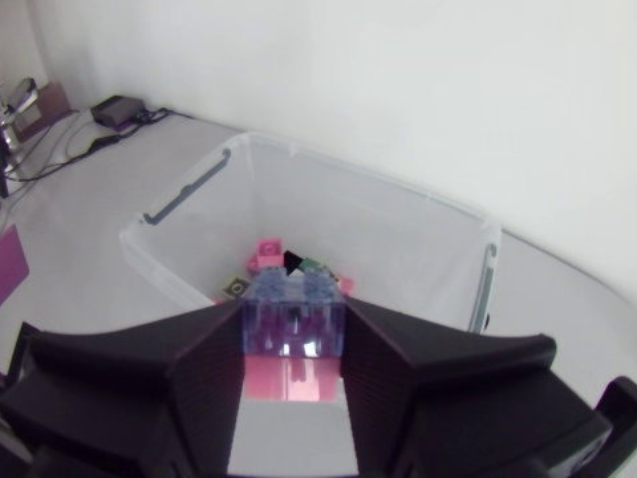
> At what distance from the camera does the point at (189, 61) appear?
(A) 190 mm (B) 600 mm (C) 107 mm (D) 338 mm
(B) 600 mm
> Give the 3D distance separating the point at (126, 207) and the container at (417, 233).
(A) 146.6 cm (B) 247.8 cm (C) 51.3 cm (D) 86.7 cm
(C) 51.3 cm
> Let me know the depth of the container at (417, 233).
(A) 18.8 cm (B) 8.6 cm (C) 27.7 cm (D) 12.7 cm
(C) 27.7 cm
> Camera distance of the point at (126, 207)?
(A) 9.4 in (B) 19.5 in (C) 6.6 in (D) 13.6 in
(B) 19.5 in
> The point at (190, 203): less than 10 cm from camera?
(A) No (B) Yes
(A) No
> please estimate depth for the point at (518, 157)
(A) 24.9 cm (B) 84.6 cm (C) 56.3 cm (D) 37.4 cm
(D) 37.4 cm
